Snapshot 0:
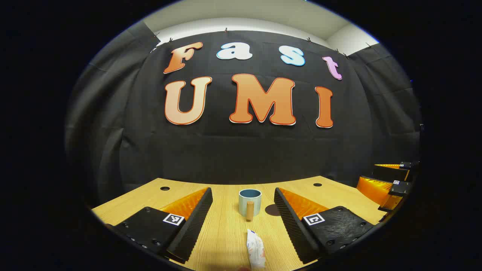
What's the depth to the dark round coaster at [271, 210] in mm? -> Around 366 millimeters
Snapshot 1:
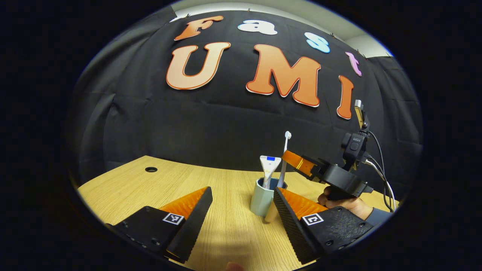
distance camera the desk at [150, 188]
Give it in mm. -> Around 296 millimeters
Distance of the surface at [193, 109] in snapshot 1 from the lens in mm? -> Around 508 millimeters
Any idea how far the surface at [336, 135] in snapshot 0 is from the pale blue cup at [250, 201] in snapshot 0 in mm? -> Around 823 millimeters
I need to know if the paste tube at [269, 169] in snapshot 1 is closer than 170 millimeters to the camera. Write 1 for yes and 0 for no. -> 0
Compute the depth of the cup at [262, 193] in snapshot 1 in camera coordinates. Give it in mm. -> Around 271 millimeters
